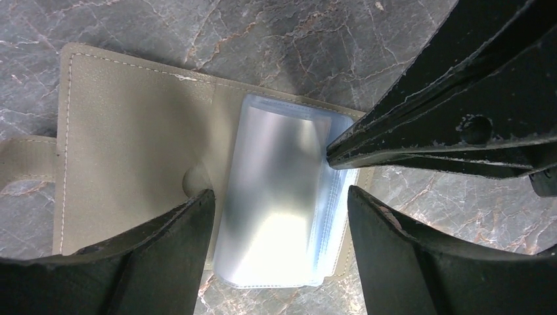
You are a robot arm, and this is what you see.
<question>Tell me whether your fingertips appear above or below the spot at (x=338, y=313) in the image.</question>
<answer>above</answer>
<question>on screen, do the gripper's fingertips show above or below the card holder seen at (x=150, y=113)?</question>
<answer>below</answer>
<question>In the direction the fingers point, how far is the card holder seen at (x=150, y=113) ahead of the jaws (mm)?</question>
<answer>22</answer>
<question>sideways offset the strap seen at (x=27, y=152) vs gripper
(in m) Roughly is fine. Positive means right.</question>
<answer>-0.11</answer>
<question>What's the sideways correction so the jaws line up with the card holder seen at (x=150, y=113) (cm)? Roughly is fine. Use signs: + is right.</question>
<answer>-6</answer>
